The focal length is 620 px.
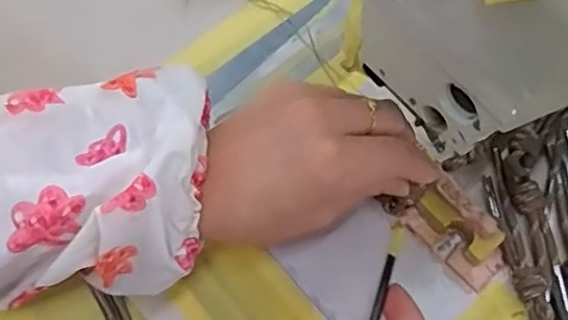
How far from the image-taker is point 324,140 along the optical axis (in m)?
0.259

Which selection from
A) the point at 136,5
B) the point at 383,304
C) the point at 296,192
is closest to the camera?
the point at 296,192

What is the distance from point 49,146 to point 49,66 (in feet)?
0.416

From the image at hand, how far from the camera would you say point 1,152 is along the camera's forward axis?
0.905ft

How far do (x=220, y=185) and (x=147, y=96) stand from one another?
5.4 centimetres

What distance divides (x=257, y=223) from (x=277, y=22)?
0.482 feet

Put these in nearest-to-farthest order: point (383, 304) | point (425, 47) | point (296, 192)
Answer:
1. point (425, 47)
2. point (296, 192)
3. point (383, 304)

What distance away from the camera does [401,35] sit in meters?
0.241

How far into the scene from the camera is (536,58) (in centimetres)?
18.4

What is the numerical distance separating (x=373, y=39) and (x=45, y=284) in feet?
0.579

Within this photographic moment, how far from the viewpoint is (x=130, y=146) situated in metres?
0.272

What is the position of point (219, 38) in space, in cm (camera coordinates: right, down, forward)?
(-3.8, -7.2, 37.2)

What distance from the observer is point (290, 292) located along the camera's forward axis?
31.3 centimetres

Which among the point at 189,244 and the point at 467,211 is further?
the point at 467,211

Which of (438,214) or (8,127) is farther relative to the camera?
(438,214)

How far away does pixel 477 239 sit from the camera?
0.316 meters

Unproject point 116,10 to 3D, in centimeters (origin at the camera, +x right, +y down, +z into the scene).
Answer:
(-10.3, -9.1, 38.5)

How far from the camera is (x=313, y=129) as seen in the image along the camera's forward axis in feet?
0.849

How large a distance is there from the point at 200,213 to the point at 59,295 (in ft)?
0.313

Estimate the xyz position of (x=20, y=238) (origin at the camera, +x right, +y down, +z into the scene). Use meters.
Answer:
(-0.111, 0.033, 0.259)

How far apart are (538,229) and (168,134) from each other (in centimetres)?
19.9

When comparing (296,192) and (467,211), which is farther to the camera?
(467,211)

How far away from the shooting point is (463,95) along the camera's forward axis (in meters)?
0.237
